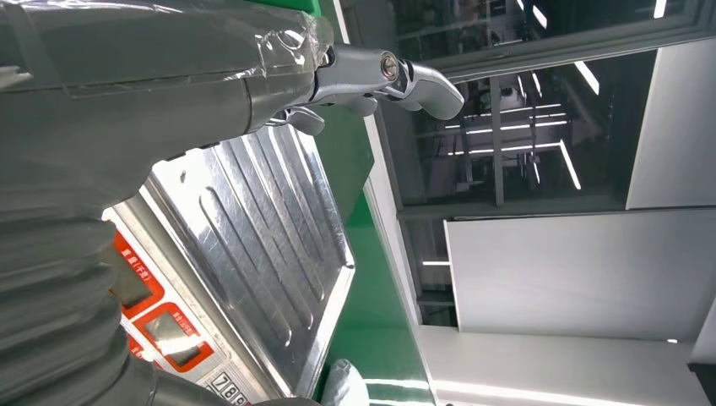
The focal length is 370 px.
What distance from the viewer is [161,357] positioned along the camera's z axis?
262 mm

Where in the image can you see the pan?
[254,246]
